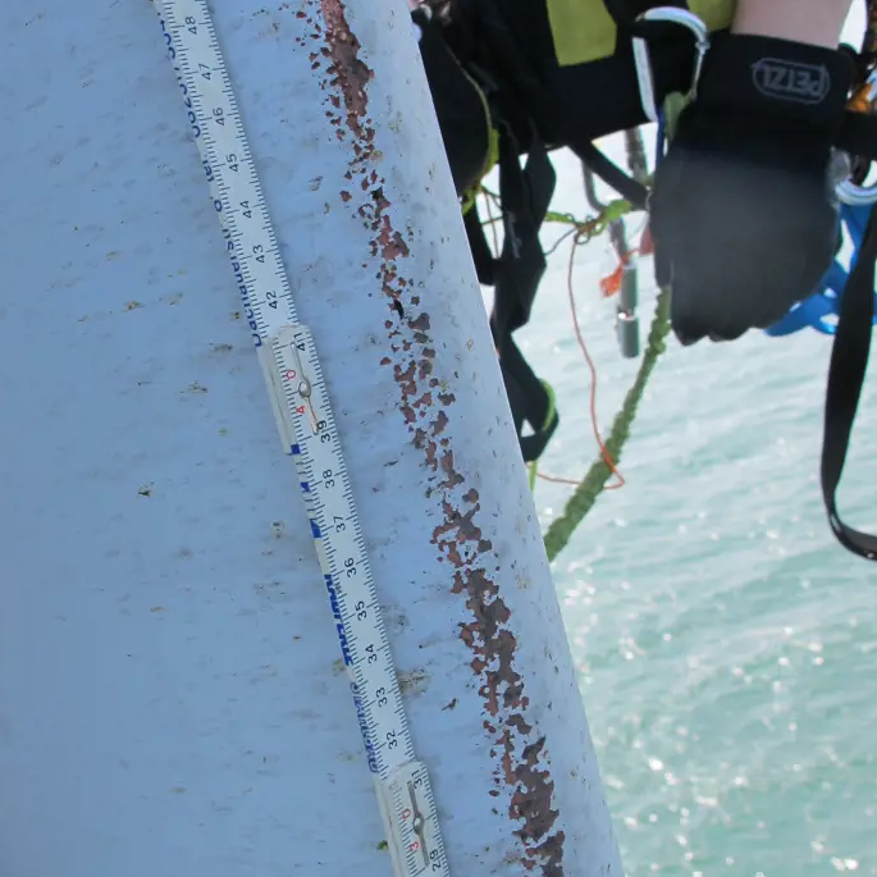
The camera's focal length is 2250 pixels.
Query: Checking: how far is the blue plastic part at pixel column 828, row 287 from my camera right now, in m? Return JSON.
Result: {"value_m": 1.031}
